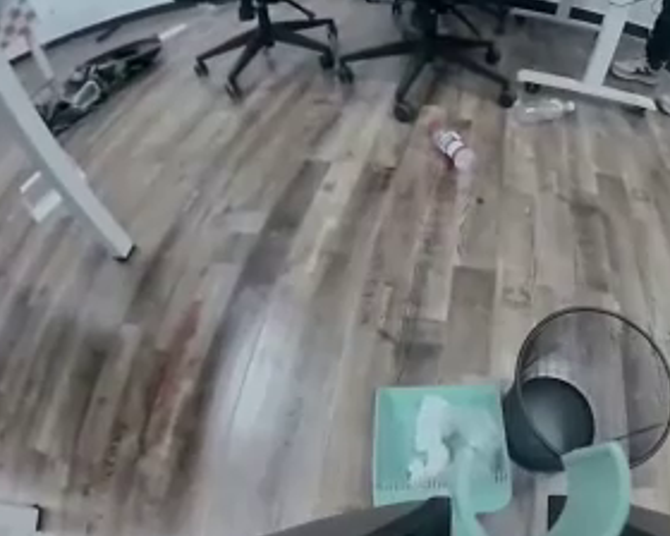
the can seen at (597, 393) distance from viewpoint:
53.4 centimetres
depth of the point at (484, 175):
96.6 centimetres
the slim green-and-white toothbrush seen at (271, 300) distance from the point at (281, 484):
Not in this picture
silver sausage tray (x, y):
Not visible
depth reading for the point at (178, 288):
95.6 centimetres
